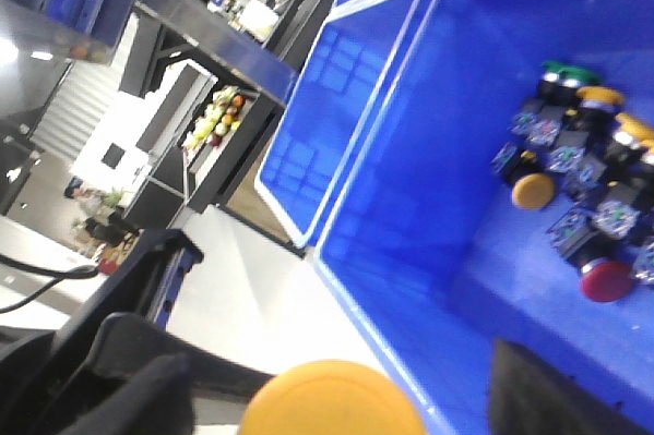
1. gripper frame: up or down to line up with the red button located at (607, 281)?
down
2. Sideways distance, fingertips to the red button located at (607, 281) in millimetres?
208 right
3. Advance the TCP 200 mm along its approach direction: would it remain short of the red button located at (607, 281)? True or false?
true
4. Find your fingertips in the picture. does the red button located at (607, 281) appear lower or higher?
higher
